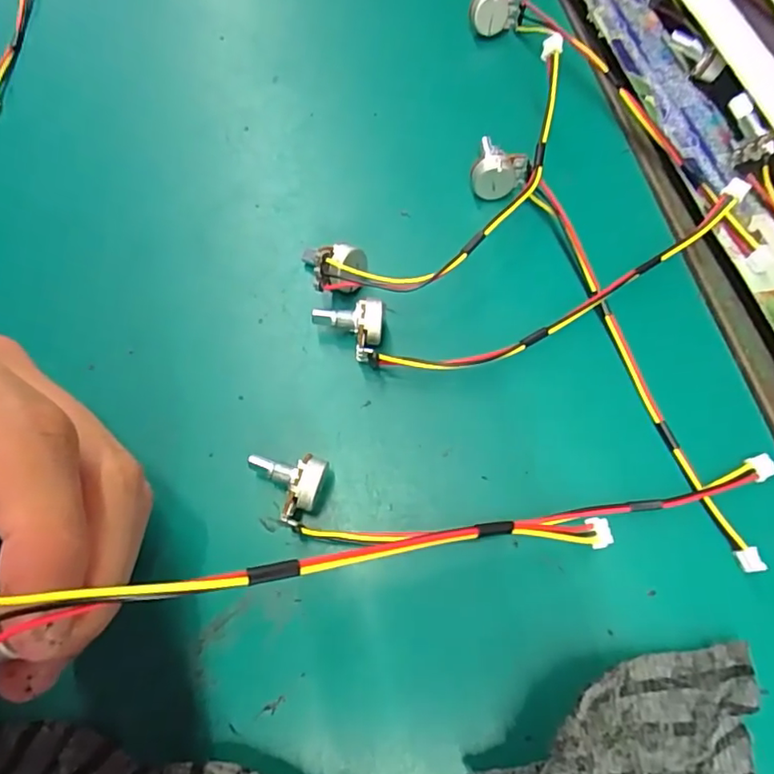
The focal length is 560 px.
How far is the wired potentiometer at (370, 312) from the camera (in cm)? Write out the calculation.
Edge pixels: (311, 320), (749, 185)
Actual size ≈ 16.1 cm
Size in pixels = √((749 − 311)² + (320 − 185)²) = 458 px
Distance from the camera = focal length × actual size ÷ size in pixels = 560 × 16.1 ÷ 458 = 19.7 cm
